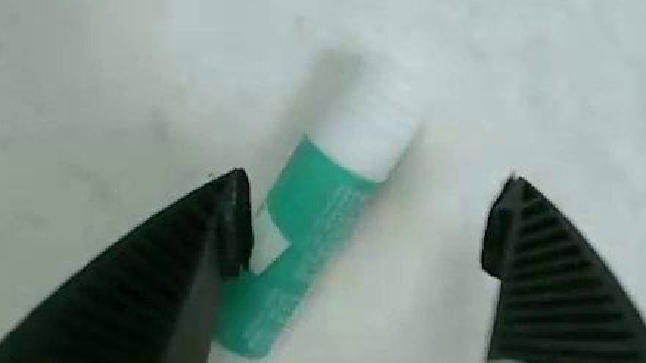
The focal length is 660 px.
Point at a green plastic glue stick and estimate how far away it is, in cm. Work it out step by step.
Pixel: (356, 143)
Endpoints: (275, 186), (349, 234)
Span in pixels = sqrt((349 - 275)^2 + (234 - 186)^2) = 88 px
True span: about 2.0 cm
Depth = focal length * true span / span in pixels = 660 * 2.0 / 88 = 15.0 cm
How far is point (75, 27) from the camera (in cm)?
18.2
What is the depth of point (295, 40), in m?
0.17
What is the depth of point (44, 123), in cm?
18.5
